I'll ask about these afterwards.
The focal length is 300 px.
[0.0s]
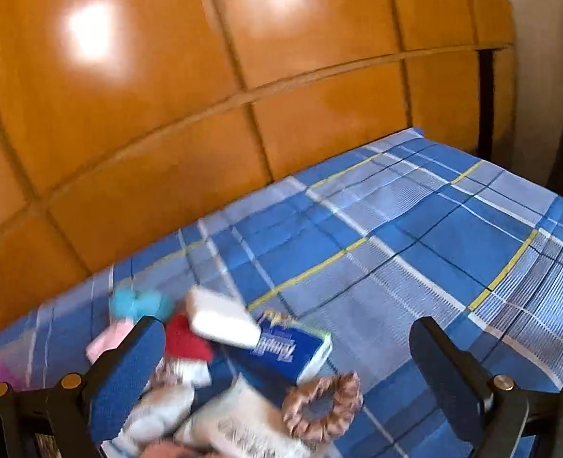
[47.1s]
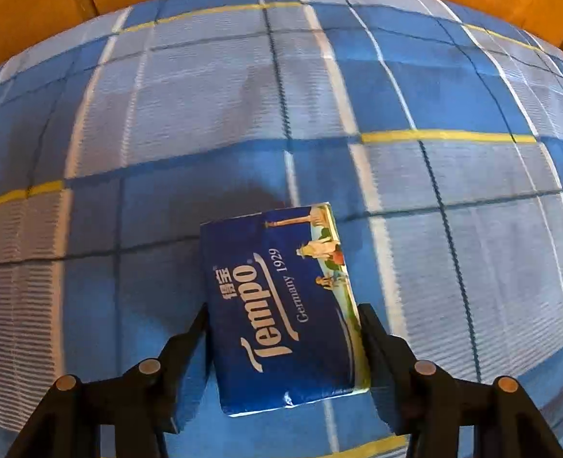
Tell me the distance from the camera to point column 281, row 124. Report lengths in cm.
~15.8 cm.

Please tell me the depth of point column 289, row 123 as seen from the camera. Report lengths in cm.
~15.9 cm.

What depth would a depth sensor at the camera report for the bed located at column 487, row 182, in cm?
~15.0 cm.

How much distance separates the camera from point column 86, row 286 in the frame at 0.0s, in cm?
~41.5 cm.

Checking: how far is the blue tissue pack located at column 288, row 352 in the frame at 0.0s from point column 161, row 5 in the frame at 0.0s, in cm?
~48.2 cm.

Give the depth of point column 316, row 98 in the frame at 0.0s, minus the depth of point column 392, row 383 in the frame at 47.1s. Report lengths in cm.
43.8 cm.

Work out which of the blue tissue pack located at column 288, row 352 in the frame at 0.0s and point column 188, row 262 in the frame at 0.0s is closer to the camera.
The blue tissue pack located at column 288, row 352 in the frame at 0.0s.

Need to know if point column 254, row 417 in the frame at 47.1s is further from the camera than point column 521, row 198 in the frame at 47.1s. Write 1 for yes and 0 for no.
0

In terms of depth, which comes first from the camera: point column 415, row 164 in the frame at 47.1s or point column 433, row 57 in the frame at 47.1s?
Point column 415, row 164 in the frame at 47.1s.

